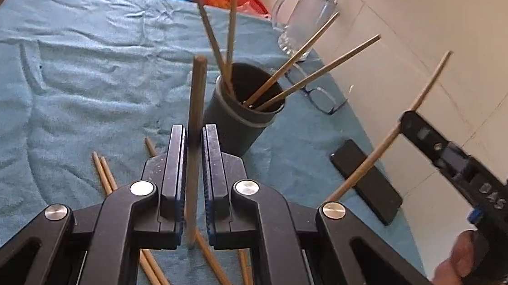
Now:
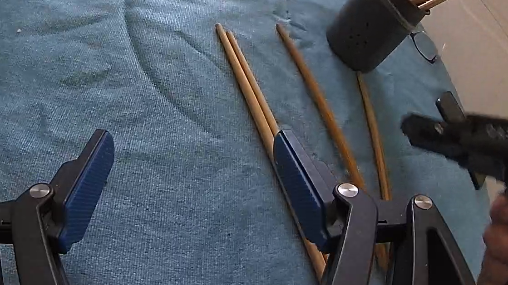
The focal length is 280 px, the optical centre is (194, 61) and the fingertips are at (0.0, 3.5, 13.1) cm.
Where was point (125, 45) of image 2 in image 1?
[30, 182]
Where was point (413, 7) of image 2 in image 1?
[257, 114]
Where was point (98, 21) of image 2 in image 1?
[11, 164]
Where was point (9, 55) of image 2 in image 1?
out of view
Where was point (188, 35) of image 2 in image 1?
[71, 166]
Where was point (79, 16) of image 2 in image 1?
out of view
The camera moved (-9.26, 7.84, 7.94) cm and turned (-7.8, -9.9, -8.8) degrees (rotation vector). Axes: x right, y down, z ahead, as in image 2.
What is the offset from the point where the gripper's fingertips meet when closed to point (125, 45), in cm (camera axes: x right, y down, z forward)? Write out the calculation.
Same point in image 1: (30, 182)
Lens distortion: too large to triangulate
Estimated depth ≈ 19.5 cm
Right of the camera ≈ -5.0 cm
Down from the camera ≈ -1.1 cm
Offset = (right, down, depth) − fingertips = (-5.0, -1.1, 19.5) − (0.0, 3.5, 13.1) = (-5.0, -4.6, 6.4) cm
Would closing now pinch that exact spot? no
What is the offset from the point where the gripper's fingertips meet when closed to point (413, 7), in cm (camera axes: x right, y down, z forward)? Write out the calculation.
Same point in image 1: (257, 114)
Lens distortion: too large to triangulate
Estimated depth ≈ 19.1 cm
Right of the camera ≈ 19.7 cm
Down from the camera ≈ -4.9 cm
Offset = (right, down, depth) − fingertips = (19.7, -4.9, 19.1) − (0.0, 3.5, 13.1) = (19.7, -8.4, 6.0) cm
Would closing now pinch that exact spot? no
